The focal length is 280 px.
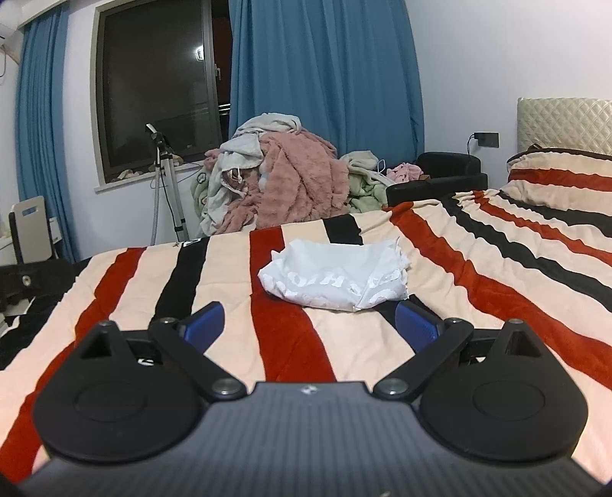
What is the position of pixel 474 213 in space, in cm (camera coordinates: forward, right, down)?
(80.3, 52.3, -7.6)

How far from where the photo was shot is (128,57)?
142.6cm

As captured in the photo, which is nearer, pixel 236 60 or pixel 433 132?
pixel 236 60

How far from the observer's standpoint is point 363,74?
177.1cm

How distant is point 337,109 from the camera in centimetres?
179.3

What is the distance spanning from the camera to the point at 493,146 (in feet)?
4.517

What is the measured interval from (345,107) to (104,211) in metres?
1.822

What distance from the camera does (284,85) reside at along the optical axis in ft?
5.452

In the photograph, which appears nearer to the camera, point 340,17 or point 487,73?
point 487,73

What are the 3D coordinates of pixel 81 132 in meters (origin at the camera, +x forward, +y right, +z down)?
(1.400, -1.602, -0.736)

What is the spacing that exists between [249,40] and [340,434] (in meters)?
2.021

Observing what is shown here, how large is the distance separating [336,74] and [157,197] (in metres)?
1.385

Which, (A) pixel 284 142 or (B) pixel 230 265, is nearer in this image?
(B) pixel 230 265

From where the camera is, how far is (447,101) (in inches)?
64.61

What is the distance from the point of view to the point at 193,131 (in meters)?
1.749

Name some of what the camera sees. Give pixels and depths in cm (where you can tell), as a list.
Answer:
- white garment (337, 277): 51.5 cm
- striped pillow (555, 176)

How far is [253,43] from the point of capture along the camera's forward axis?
1503mm

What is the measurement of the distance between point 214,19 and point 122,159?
1221mm
